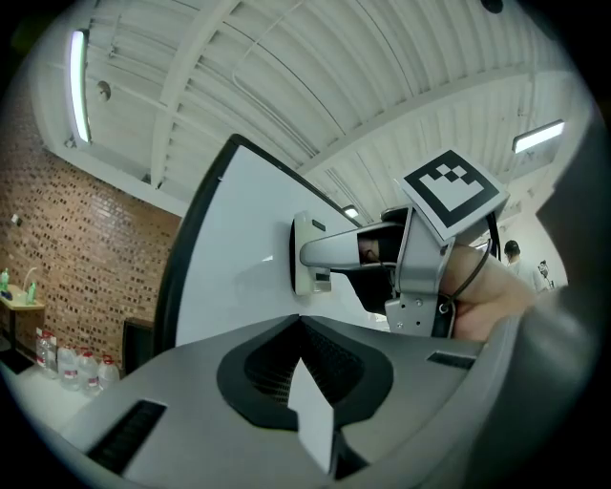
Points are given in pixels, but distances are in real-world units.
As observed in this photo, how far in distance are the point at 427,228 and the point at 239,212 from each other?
0.191m

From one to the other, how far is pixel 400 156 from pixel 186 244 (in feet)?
6.602

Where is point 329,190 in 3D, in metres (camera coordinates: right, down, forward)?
(0.391, -0.690, 1.966)

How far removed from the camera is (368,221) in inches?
103.55

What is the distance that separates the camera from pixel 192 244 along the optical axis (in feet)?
0.406

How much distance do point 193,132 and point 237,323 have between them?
1925mm

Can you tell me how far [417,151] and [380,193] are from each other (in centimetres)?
79.0

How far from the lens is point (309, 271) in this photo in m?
0.179

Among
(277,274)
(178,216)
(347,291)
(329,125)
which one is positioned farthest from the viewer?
(178,216)

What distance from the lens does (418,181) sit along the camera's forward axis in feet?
0.292

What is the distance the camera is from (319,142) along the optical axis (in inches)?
52.75

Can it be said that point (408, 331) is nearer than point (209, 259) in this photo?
Yes

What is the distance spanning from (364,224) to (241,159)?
9.511ft

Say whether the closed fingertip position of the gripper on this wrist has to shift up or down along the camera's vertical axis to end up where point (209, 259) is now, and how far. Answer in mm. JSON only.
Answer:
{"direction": "up", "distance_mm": 33}

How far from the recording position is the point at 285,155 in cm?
148.1

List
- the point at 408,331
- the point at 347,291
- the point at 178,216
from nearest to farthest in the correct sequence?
the point at 408,331, the point at 347,291, the point at 178,216

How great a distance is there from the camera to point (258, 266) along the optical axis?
6.67 inches

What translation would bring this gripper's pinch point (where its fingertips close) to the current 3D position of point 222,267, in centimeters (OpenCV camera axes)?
(-9.1, -2.3, 2.9)

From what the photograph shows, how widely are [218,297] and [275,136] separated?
160.3cm

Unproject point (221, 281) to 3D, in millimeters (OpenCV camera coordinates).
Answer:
(-82, 43, 134)

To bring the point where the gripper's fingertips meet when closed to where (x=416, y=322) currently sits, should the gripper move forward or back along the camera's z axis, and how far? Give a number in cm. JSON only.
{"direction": "back", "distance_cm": 2.5}

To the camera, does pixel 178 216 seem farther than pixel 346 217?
Yes

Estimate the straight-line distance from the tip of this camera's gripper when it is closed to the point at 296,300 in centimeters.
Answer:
9.0

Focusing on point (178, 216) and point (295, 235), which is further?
point (178, 216)

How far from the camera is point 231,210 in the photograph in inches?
6.55

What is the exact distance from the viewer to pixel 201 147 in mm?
1300

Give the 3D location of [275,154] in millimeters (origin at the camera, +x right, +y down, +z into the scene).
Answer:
(-298, -950, 1466)
